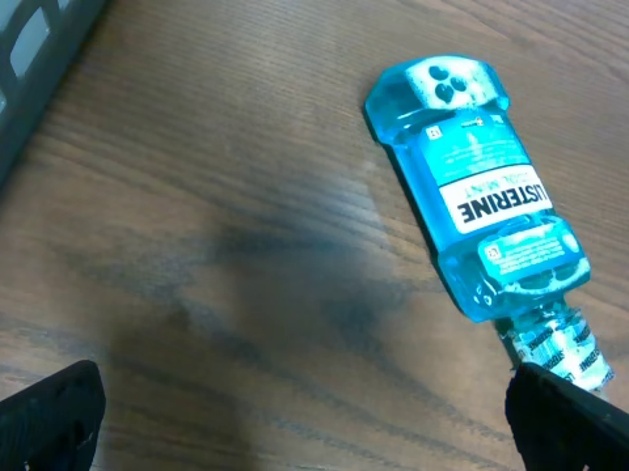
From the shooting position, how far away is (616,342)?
230 mm

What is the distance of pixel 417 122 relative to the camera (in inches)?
8.34

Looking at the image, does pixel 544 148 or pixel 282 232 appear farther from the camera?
pixel 544 148

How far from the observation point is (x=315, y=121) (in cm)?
23.2

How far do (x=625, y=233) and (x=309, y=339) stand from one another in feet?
0.679

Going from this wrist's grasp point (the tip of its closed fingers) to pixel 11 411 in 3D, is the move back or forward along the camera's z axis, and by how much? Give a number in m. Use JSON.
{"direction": "back", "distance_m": 0.024}

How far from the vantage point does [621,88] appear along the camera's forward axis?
12.07 inches

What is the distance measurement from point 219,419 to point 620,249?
0.243 metres

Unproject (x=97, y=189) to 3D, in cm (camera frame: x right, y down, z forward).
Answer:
(-9.9, -2.1, 19.0)

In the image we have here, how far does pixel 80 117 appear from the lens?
0.656ft

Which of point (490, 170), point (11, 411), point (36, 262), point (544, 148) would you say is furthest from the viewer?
point (544, 148)

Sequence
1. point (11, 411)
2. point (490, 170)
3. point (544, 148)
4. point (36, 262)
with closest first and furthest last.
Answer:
point (11, 411), point (36, 262), point (490, 170), point (544, 148)

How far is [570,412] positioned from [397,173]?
17.2cm

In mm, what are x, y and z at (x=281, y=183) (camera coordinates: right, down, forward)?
(-17, -26, 214)

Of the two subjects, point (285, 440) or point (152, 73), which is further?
point (152, 73)

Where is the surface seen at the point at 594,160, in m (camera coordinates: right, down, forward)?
(0.178, -0.048, 0.274)

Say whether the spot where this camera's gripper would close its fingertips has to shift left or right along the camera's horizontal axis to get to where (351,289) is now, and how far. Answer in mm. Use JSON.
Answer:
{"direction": "right", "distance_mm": 22}

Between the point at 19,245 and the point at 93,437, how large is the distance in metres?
0.115

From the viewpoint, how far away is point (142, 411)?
165 millimetres

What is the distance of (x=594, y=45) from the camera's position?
1.038 ft

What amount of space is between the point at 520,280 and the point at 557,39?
0.715 ft

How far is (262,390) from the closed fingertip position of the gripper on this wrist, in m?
0.091

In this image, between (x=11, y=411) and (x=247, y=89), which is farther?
(x=247, y=89)

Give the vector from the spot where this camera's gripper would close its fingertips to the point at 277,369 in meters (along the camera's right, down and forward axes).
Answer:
(-0.012, 0.024, 0.088)

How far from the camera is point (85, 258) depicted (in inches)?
7.05

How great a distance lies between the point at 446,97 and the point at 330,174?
2.69 inches

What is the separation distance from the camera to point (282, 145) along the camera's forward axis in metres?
0.222
